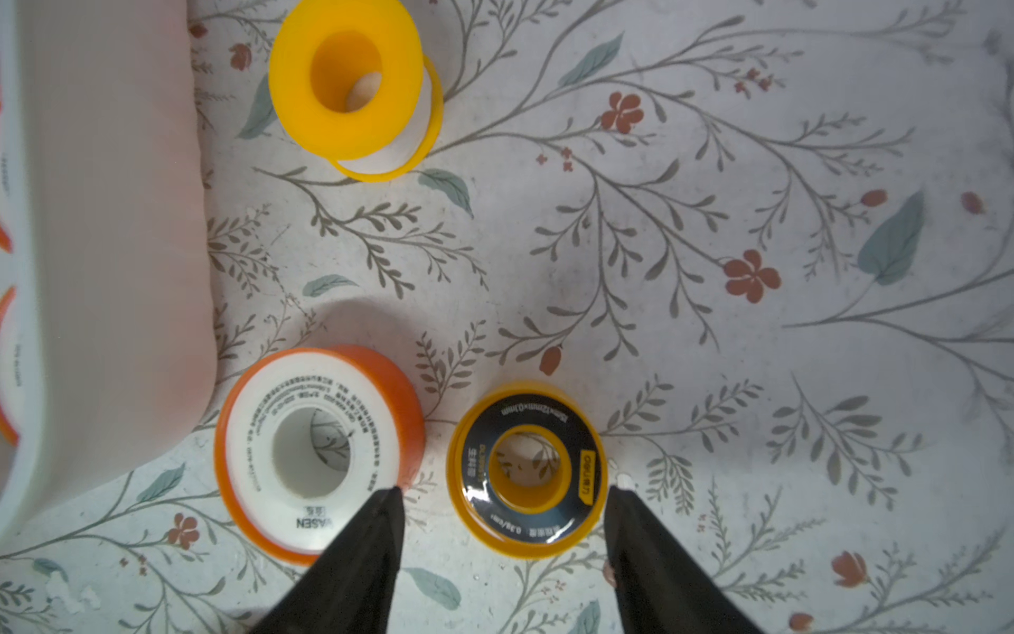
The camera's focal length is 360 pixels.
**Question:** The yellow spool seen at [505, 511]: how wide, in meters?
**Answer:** I'd put it at 0.057 m.

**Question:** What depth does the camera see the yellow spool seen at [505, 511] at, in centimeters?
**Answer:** Depth: 12.9 cm.

